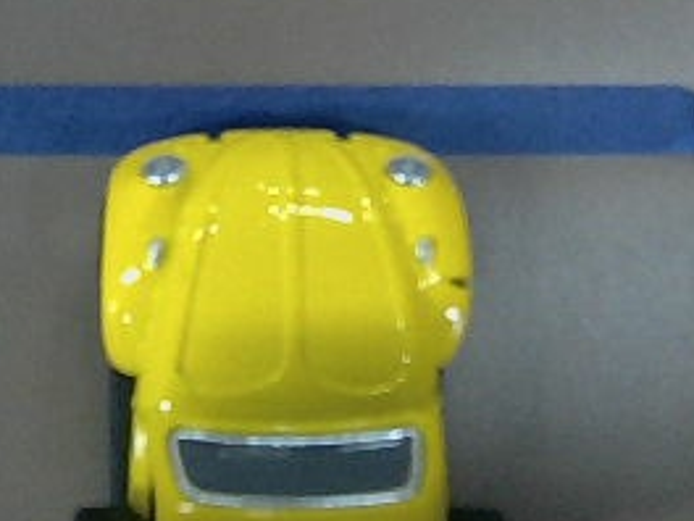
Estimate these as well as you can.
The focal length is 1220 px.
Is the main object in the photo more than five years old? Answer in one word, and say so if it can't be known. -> Unknown
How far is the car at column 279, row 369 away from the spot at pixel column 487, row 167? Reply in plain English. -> It comes to 0.054 meters.
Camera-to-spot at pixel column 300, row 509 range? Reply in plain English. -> That's 0.142 meters.
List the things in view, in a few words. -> Toy car, strip of tape, plain surface
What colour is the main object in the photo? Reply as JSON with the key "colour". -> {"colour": "yellow"}
